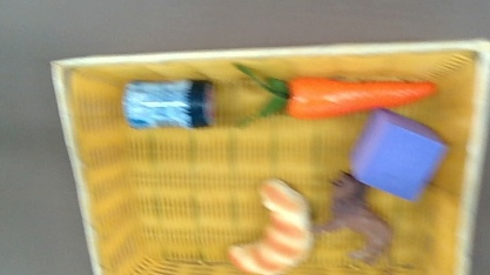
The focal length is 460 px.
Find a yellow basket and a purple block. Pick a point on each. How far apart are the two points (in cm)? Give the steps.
Yellow basket: at (168, 195), depth ≈ 51.2 cm
Purple block: at (398, 152), depth ≈ 41.5 cm
Gap across the image ≈ 24.0 cm
Depth gap = 51.2 − 41.5 = 9.7 cm
Straight-line distance = √(gap across the image² + depth gap²) = √(24.0² + 9.7²) = 25.9 cm
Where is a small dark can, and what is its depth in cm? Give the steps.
Location: (153, 104)
Opposite edges: (123, 105), (213, 103)
Size in pixels = √((213 − 123)² + (105 − 103)²) = 90 px
True size ≈ 8.4 cm
Depth = focal length × true size ÷ size in pixels = 460 × 8.4 ÷ 90 = 42.9 cm
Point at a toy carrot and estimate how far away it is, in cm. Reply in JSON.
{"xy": [301, 98], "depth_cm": 42.6}
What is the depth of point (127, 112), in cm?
43.2
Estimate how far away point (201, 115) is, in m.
0.432
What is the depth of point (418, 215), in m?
0.490
